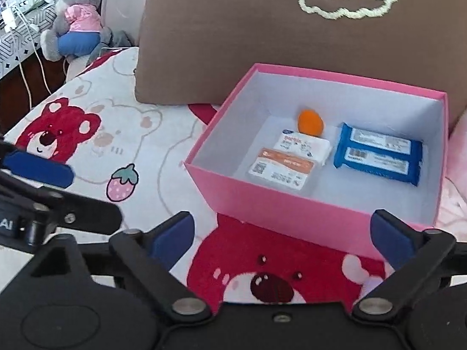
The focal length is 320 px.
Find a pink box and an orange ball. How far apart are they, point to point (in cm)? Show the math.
Pink box: pixel (268, 202), depth ≈ 33.2 cm
Orange ball: pixel (311, 121), depth ≈ 46.5 cm
Offset in the image plane ≈ 11.1 cm
Depth offset = 46.5 - 33.2 = 13.3 cm
Straight-line distance = √(offset in the image plane² + depth offset²) = √(11.1² + 13.3²) = 17.3 cm
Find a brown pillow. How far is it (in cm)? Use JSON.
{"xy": [314, 21], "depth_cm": 40.7}
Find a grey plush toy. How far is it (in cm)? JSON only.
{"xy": [73, 16], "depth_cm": 86.6}
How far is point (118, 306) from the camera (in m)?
0.053
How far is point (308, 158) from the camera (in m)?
0.434
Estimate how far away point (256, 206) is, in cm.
35.2
